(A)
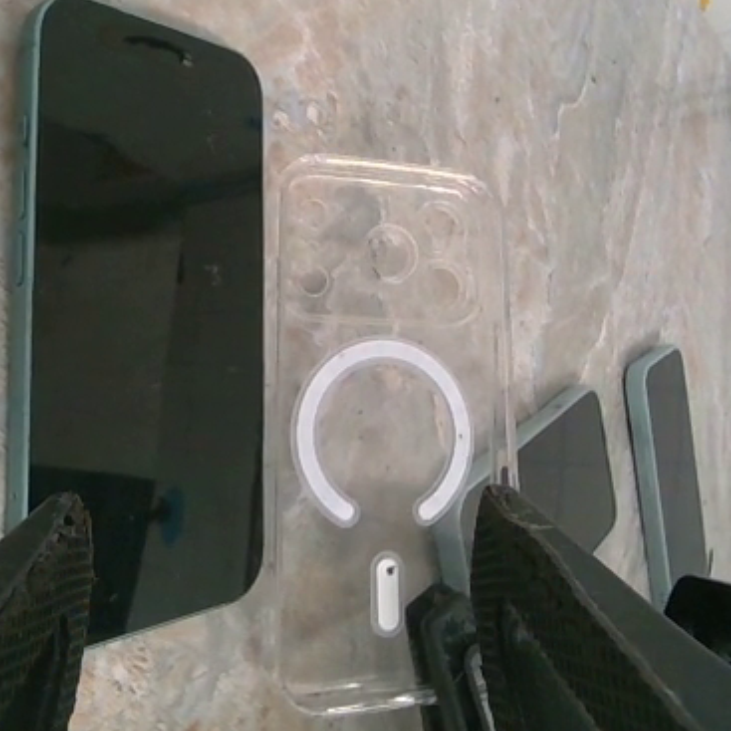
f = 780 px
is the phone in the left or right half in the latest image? left
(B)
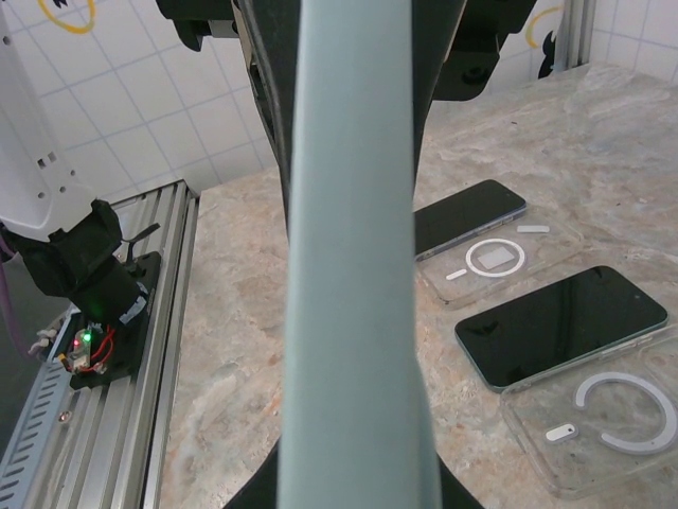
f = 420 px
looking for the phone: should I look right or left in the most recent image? right
